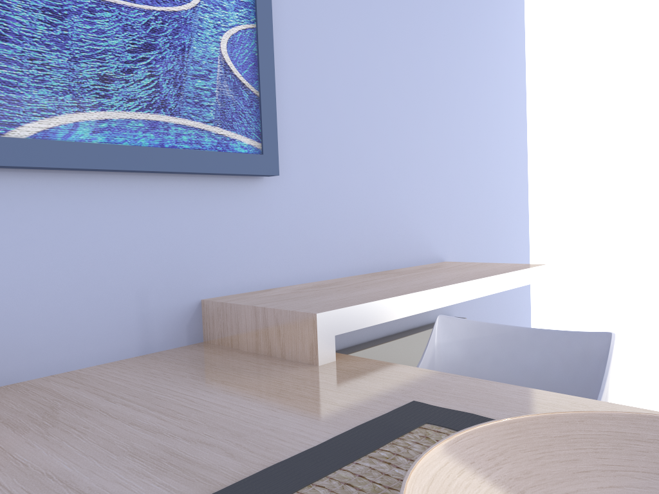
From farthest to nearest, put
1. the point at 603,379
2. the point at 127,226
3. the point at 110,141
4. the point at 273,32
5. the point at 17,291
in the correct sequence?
1. the point at 273,32
2. the point at 127,226
3. the point at 110,141
4. the point at 17,291
5. the point at 603,379

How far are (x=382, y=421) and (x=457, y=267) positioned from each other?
4.58 ft

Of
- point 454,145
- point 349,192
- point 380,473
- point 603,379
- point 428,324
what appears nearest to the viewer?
point 380,473

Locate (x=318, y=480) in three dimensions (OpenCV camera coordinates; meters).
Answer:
(-0.01, 0.30, 0.74)

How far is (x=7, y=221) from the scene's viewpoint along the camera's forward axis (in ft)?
4.12

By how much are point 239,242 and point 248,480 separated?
104 cm

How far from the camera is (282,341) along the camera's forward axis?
1.40 metres

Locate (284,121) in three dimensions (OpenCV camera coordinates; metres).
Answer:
(-0.15, -0.41, 1.85)

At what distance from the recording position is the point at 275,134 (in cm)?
173

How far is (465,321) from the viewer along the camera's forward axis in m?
1.48

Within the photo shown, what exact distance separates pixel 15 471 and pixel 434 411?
646 mm

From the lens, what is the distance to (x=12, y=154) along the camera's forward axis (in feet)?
3.93

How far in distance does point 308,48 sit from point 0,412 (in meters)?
1.42

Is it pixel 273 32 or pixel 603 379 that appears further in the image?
pixel 273 32

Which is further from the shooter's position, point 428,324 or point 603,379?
point 428,324

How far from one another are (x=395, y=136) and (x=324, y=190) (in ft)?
1.58

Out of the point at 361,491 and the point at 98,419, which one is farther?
the point at 98,419

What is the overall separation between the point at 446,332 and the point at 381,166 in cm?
92

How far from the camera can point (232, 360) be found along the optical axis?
55.2 inches

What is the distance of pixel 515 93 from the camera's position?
3.06 metres

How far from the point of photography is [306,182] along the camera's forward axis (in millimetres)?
1925

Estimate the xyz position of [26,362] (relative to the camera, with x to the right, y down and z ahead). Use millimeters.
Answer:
(-684, 260, 1286)

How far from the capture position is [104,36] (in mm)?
1343
